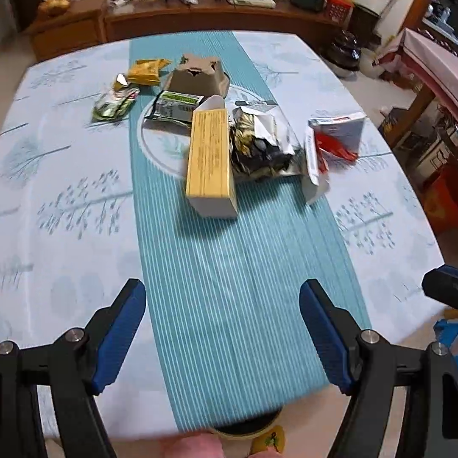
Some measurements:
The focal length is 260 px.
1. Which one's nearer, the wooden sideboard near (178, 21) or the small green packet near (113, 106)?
The small green packet is in front.
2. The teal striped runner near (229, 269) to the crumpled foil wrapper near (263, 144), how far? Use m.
They're about 0.128 m apart.
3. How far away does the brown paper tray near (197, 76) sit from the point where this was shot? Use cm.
Somewhere near 33.5 cm.
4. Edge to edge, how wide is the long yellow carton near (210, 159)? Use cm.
Somewhere near 4.0 cm.
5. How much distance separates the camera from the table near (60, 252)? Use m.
0.242 m or so.
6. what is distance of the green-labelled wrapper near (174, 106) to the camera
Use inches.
Around 12.8 in.
